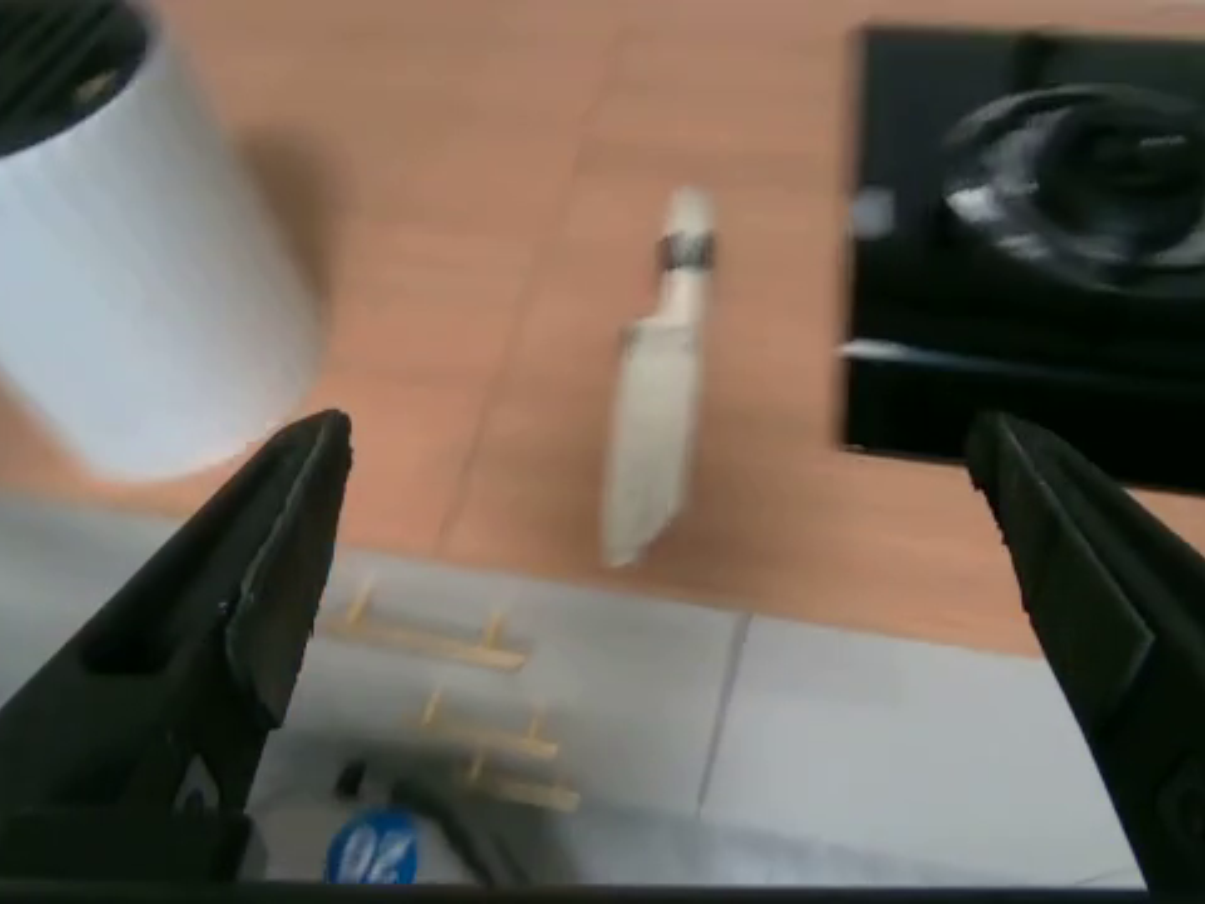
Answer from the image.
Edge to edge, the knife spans 2 in.
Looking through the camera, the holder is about 13 in away.
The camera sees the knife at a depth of 18 in.
